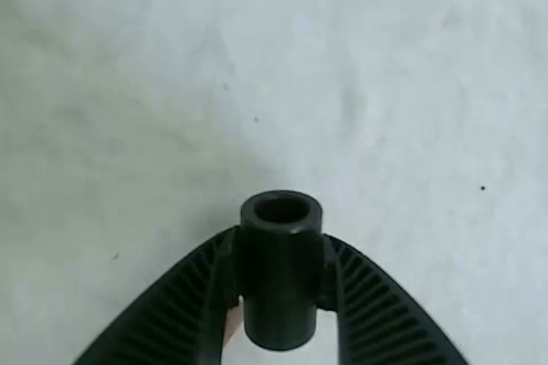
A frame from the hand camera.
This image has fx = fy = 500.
Operator: How wide should I open the fingers to get around the black sleeve at (280, 279)?
Robot: 0.8 inches
Operator: distance camera the black sleeve at (280, 279)
Robot: 4.6 inches
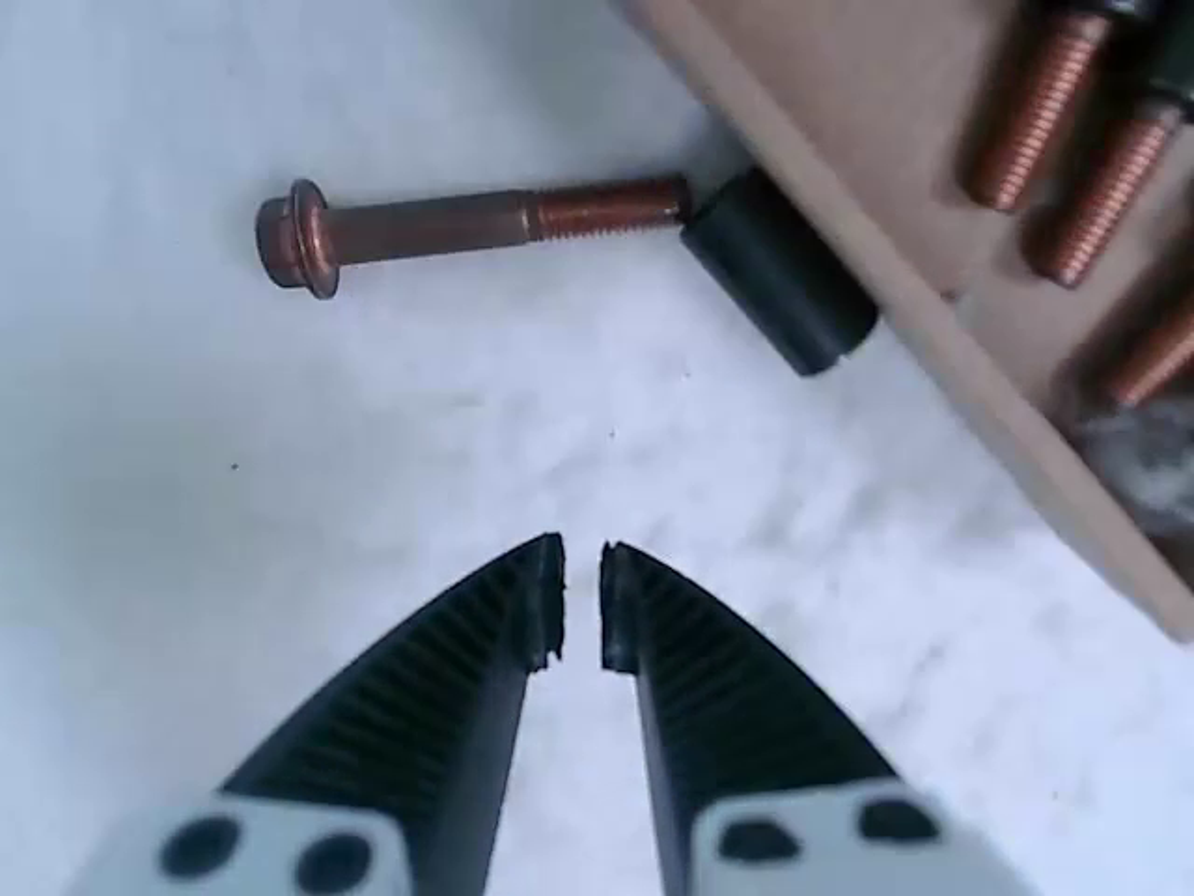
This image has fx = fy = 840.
Operator: distance camera the copper bolt at (467, 221)
Robot: 5.9 inches
